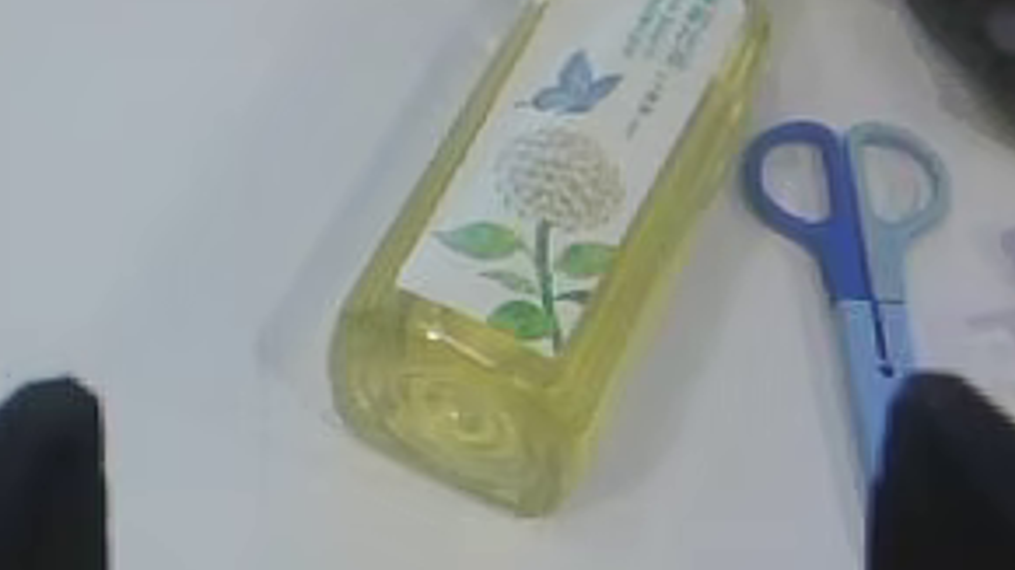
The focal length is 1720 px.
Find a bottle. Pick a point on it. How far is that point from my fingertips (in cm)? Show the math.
Where the fingertips would meet: at (491, 494), depth ≈ 12.0 cm
Bottle: at (495, 323), depth ≈ 35.3 cm
Forward = object depth - fingertip depth = 35.3 - 12.0 = 23.3 cm
Right of the fingertips ≈ 0.5 cm
Down from the fingertips ≈ 2.6 cm
Distance = √(forward² + right² + down²) = √(23.3² + 0.5² + 2.6²) = 23.4 cm
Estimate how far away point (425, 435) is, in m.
0.375
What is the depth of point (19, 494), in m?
0.099
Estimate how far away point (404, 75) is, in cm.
46.4
